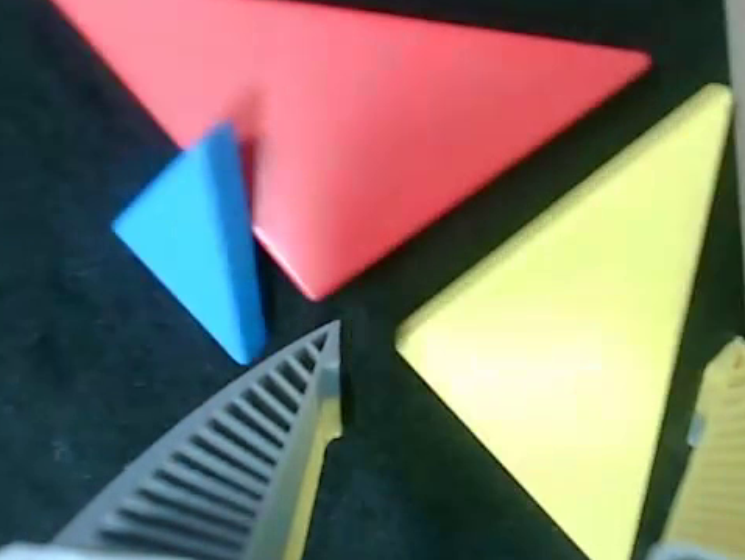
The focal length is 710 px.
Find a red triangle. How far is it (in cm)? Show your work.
Position in the image: (376, 119)
Endpoints: (302, 290), (343, 8)
Span in pixels = sqrt((343 - 302)^2 + (290 - 8)^2) = 285 px
Actual span ≈ 4.7 cm
Depth = focal length * actual span / span in pixels = 710 * 4.7 / 285 = 11.7 cm
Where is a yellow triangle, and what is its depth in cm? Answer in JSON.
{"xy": [549, 347], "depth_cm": 12.6}
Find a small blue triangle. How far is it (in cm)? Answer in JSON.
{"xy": [186, 225], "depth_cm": 11.5}
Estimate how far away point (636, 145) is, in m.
0.118
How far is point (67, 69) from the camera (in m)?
0.119
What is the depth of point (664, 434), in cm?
13.7
